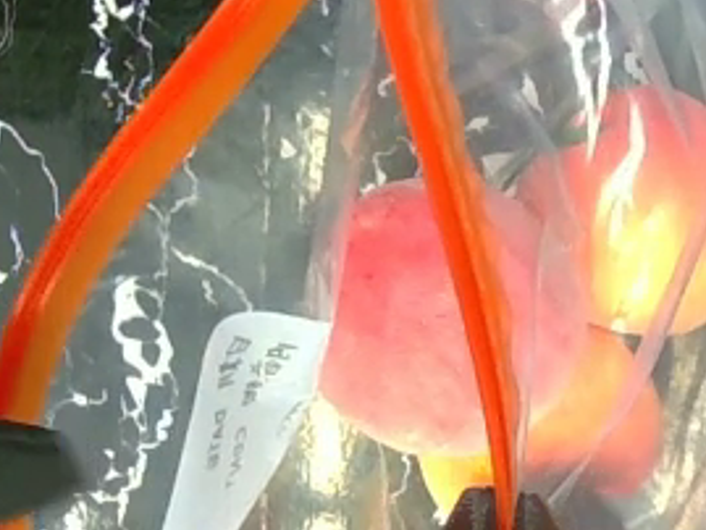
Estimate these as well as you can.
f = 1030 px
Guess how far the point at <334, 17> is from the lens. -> Roughly 36.8 cm.
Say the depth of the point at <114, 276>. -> Roughly 42.2 cm.
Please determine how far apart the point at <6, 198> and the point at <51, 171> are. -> Roughly 2.3 cm.
